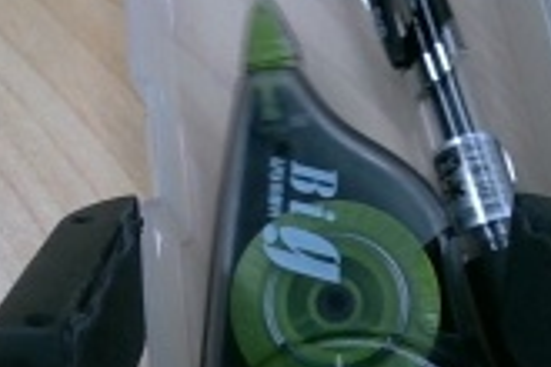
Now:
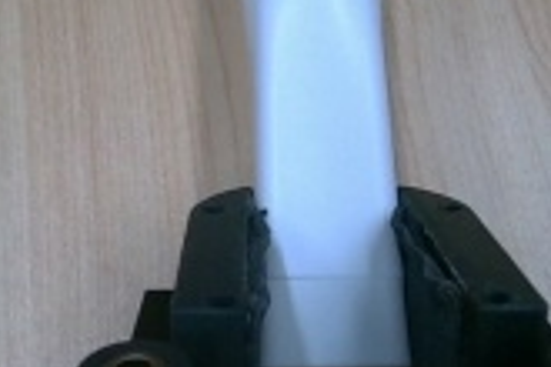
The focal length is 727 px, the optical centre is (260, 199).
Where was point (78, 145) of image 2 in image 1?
out of view
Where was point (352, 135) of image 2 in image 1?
out of view
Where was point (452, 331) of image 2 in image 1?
on the gripper
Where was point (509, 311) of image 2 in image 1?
on the gripper
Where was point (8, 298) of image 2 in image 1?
out of view
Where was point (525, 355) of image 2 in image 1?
on the gripper
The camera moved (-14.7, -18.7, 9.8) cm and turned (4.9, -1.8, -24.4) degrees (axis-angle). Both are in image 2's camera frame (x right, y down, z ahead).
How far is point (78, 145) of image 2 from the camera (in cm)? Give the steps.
Match in image 1: out of view, so can't triangulate
Depth by eye ~ 12.2 cm
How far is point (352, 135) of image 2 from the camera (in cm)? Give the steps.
Match in image 1: out of view, so can't triangulate
Depth by eye ~ 9.2 cm
